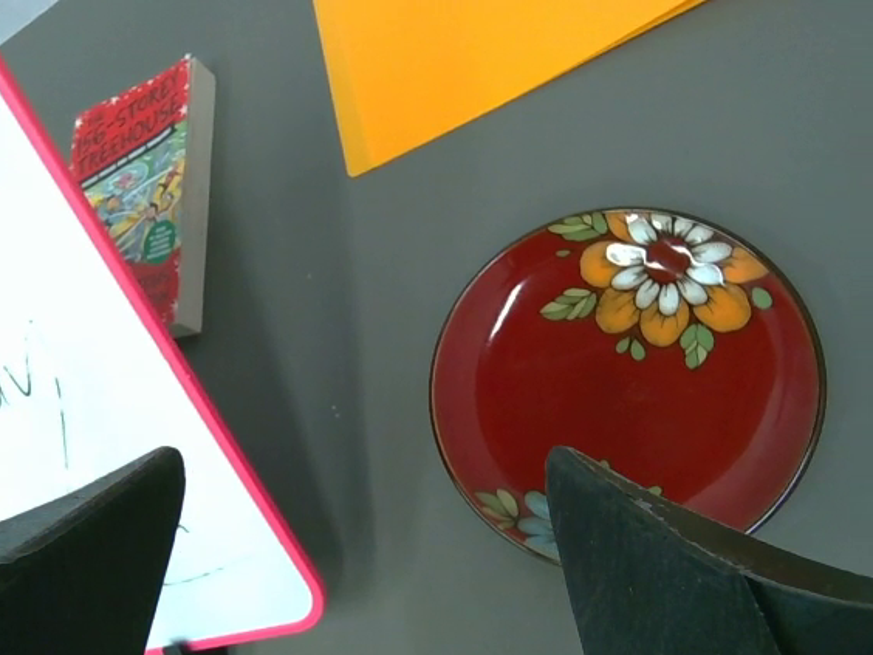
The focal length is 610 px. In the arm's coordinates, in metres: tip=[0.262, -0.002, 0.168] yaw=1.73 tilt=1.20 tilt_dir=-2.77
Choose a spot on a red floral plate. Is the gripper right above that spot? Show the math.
Red floral plate: at (632, 336)
Going straight down, the gripper lands at: (513, 497)
Offset right in the image ~ 0.055 m
Offset up in the image ~ 0.067 m
Image right, in the arm's axes = (cos(yaw), sin(yaw)) = (cos(1.73), sin(1.73)) = (-0.159, 0.987)
Image up, in the arm's axes = (-sin(yaw), cos(yaw)) = (-0.987, -0.159)
Move = offset right * image right + offset up * image up = 0.055 * (-0.159, 0.987) + 0.067 * (-0.987, -0.159) = (-0.075, 0.044) m
Goal = tip + move = (0.262, -0.002) + (-0.075, 0.044) = (0.187, 0.042) m
Distance to move = sqrt((-0.075)**2 + 0.044**2) = 0.087 m
Lined up (within 0.02 m)? 0.087 >= 0.02, so no
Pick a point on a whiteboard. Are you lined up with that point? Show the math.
Whiteboard: at (36, 375)
Going straight down, the gripper lands at: (513, 497)
Offset right in the image ~ -0.179 m
Offset up in the image ~ 0.049 m
Image right, in the arm's axes = (cos(yaw), sin(yaw)) = (cos(1.73), sin(1.73)) = (-0.159, 0.987)
Image up, in the arm's axes = (-sin(yaw), cos(yaw)) = (-0.987, -0.159)
Move = offset right * image right + offset up * image up = -0.179 * (-0.159, 0.987) + 0.049 * (-0.987, -0.159) = (-0.020, -0.184) m
Goal = tip + move = (0.262, -0.002) + (-0.020, -0.184) = (0.242, -0.186) m
Distance to move = sqrt((-0.020)**2 + (-0.184)**2) = 0.185 m
Lined up (within 0.02 m)? 0.185 >= 0.02, so no
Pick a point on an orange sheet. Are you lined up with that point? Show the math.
Orange sheet: at (418, 68)
Going straight down, the gripper lands at: (513, 497)
Offset right in the image ~ -0.044 m
Offset up in the image ~ 0.249 m
Image right, in the arm's axes = (cos(yaw), sin(yaw)) = (cos(1.73), sin(1.73)) = (-0.159, 0.987)
Image up, in the arm's axes = (-sin(yaw), cos(yaw)) = (-0.987, -0.159)
Move = offset right * image right + offset up * image up = -0.044 * (-0.159, 0.987) + 0.249 * (-0.987, -0.159) = (-0.239, -0.083) m
Goal = tip + move = (0.262, -0.002) + (-0.239, -0.083) = (0.023, -0.085) m
Distance to move = sqrt((-0.239)**2 + (-0.083)**2) = 0.253 m
Lined up (within 0.02 m)? 0.253 >= 0.02, so no
